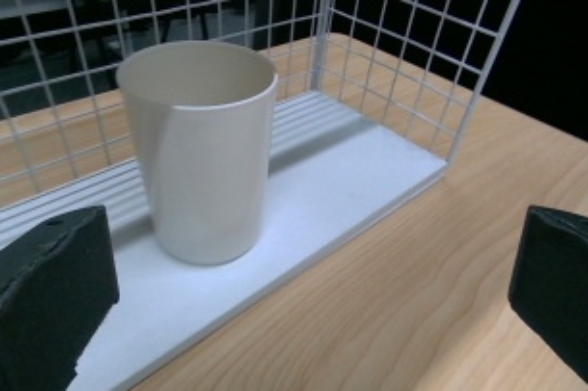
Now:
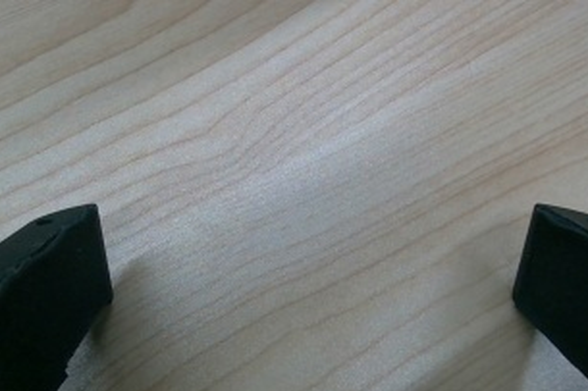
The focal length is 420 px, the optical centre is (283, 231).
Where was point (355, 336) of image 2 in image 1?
out of view
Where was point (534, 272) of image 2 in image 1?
on the gripper
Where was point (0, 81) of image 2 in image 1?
out of view
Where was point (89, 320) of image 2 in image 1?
on the gripper
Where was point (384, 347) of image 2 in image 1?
out of view
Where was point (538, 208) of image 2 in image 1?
on the gripper
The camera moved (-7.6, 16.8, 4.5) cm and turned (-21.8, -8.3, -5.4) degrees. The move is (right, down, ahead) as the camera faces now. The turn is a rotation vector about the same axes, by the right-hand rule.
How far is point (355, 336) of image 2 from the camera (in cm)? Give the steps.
Same point in image 1: out of view, so can't triangulate
Depth by eye ~ 9.4 cm
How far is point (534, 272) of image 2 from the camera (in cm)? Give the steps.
Same point in image 1: it moves with the camera, so can't triangulate
Depth by eye ~ 8.1 cm
